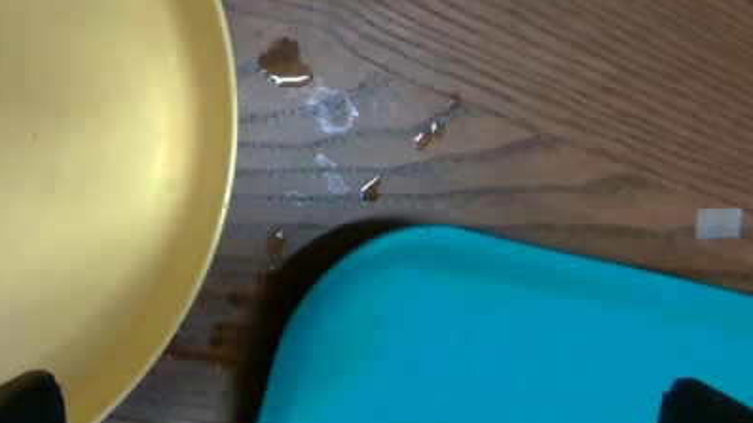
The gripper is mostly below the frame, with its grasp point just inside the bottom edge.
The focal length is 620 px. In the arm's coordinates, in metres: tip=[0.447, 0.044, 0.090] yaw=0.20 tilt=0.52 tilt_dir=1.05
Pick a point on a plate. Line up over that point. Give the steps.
Plate: pixel (36, 91)
Spot straight below the gripper: (242, 275)
Gap right in the image: about -0.055 m
Gap up in the image: about 0.053 m
Image right, in the arm's axes = (cos(yaw), sin(yaw)) = (cos(0.20), sin(0.20)) = (0.980, 0.199)
Image up, in the arm's axes = (-sin(yaw), cos(yaw)) = (-0.199, 0.980)
Move = gap right * image right + gap up * image up = -0.055 * (0.980, 0.199) + 0.053 * (-0.199, 0.980) = (-0.064, 0.041) m
New position = tip + move = (0.447, 0.044) + (-0.064, 0.041) = (0.383, 0.085) m
Distance to move = sqrt((-0.064)^2 + 0.041^2) = 0.076 m
Lined up before the move (within 0.02 m)? 0.076 >= 0.02, so no
